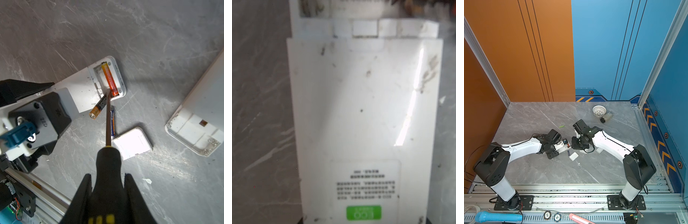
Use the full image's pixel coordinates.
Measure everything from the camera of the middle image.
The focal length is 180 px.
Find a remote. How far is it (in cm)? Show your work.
Location: (365, 122)
Edge pixels: (294, 123), (435, 122)
Size in pixels = √((435 - 294)² + (123 - 122)²) = 141 px
Real size ≈ 5.2 cm
Depth = focal length · real size / size in pixels = 180 · 5.2 / 141 = 6.6 cm
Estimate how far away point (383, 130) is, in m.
0.067
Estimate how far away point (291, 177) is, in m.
0.110
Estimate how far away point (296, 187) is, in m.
0.111
